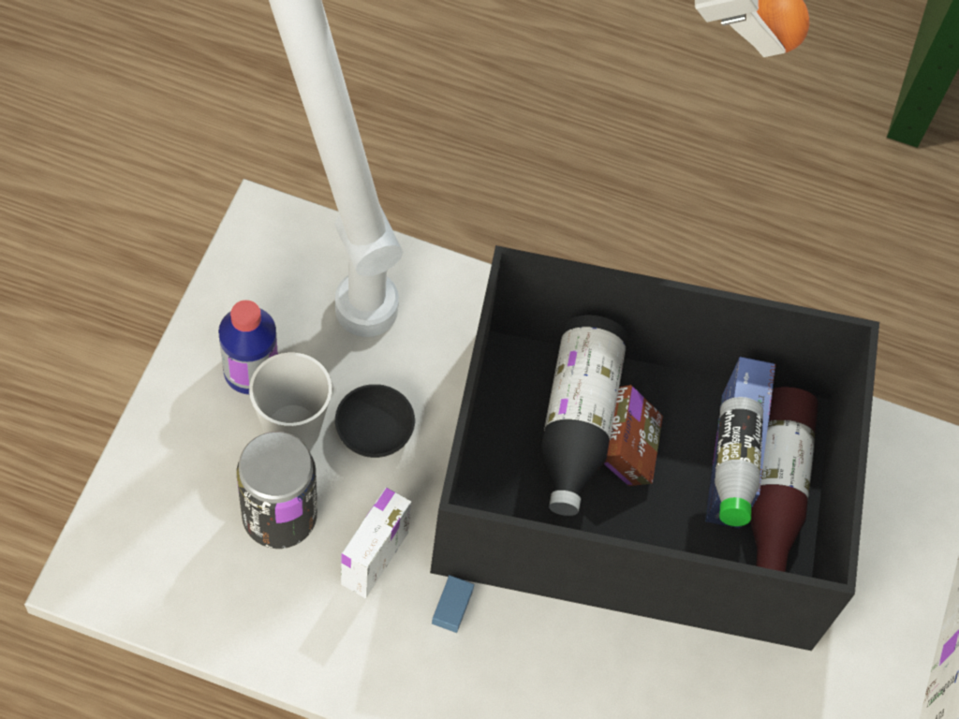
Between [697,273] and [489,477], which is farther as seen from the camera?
[697,273]

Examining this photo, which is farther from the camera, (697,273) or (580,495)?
(697,273)

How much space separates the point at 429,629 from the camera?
176.8 cm

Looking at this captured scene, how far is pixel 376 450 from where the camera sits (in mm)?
1850

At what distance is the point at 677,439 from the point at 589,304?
180mm

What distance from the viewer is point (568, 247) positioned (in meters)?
2.823

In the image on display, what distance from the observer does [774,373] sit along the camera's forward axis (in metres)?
1.828

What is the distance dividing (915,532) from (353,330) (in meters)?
0.642

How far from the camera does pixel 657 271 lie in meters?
2.815

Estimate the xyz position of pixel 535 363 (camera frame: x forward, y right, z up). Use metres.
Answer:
(1.915, 0.061, -0.005)

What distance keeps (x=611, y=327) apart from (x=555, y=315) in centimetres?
7.9

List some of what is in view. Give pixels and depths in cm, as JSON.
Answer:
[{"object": "block", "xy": [452, 604], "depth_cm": 176.2}, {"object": "cup", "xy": [291, 395], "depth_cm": 185.4}]

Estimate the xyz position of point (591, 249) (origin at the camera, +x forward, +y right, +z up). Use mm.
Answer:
(2825, 182, 179)

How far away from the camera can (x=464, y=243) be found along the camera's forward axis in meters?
2.813

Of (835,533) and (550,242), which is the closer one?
(835,533)

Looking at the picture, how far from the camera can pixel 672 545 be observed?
1.827 m

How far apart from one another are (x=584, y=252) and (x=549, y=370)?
36.71 inches

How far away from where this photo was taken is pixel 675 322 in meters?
1.839
